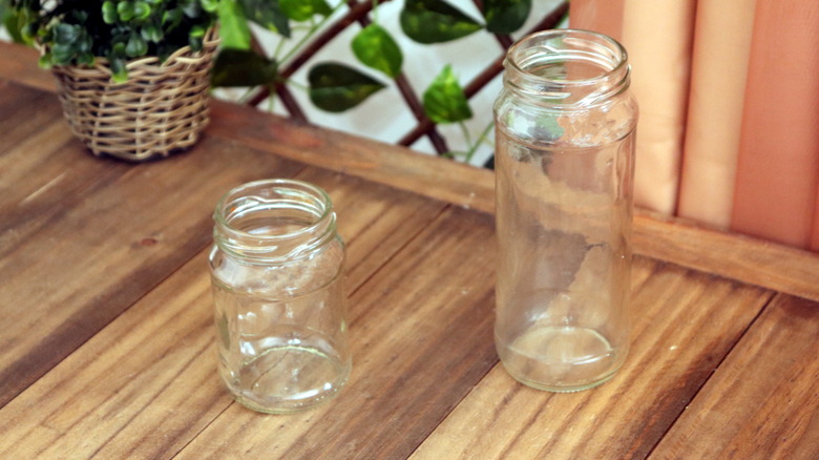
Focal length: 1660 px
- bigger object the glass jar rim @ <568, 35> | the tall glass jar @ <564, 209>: The tall glass jar
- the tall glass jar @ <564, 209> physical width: 6.5cm
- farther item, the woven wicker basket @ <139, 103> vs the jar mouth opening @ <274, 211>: The woven wicker basket
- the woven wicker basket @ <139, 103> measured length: 8.4cm
